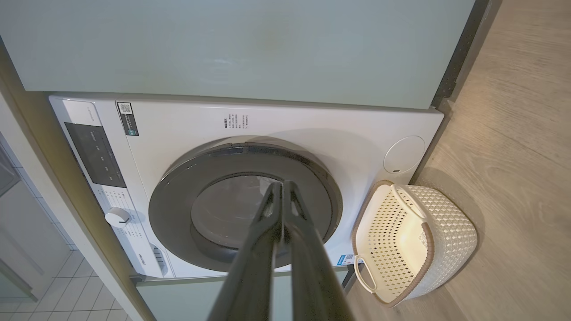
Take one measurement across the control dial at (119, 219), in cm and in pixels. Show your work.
Real size ≈ 5.6 cm
Edges: (110, 209), (125, 225)
Apparent size = √((125 − 110)² + (225 − 209)²) = 22 px
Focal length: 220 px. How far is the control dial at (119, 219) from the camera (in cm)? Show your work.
Distance = focal length × real size / apparent size = 220 × 5.6 / 22 = 56.0 cm
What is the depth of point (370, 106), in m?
0.45
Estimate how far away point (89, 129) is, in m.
0.41
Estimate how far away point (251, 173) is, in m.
0.47
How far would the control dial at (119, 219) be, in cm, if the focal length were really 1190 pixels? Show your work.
Distance = focal length × real size / apparent size = 1190 × 5.6 / 22 = 302.9 cm
